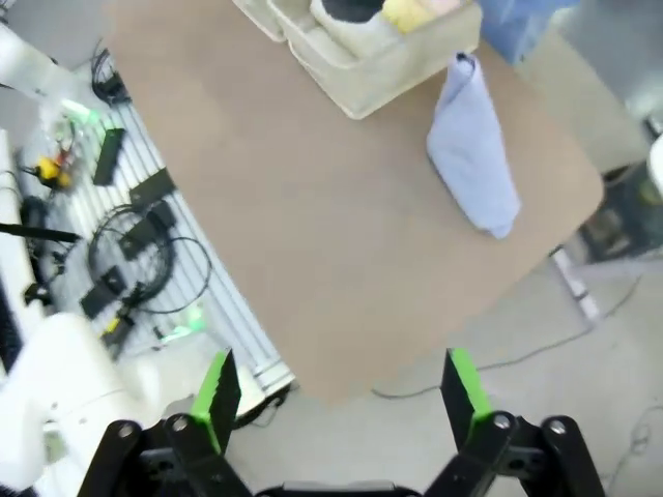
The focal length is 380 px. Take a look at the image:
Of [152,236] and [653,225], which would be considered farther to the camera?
[653,225]

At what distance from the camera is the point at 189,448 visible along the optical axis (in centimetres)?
8.4

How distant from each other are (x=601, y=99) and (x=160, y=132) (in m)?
1.890

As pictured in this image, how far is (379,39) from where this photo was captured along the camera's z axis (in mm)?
505

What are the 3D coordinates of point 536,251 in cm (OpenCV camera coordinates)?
(31.2, -1.0, 52.0)

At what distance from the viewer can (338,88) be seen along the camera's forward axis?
20.15 inches

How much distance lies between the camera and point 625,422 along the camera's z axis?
123.6 centimetres

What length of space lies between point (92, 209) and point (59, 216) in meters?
0.135

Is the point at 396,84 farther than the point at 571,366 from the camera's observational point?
No

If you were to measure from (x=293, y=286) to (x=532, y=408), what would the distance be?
129.6 centimetres

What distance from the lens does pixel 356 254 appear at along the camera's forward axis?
55.8 centimetres

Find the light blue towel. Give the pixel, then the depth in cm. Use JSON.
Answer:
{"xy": [473, 150], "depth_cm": 44.2}

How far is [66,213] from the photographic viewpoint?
81.4 centimetres

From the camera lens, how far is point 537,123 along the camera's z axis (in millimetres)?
535

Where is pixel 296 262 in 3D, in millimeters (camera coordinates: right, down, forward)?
(-54, 8, 569)

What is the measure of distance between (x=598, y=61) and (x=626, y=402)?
1.686 metres

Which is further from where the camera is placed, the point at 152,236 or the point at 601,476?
the point at 601,476

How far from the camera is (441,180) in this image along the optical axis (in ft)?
1.803
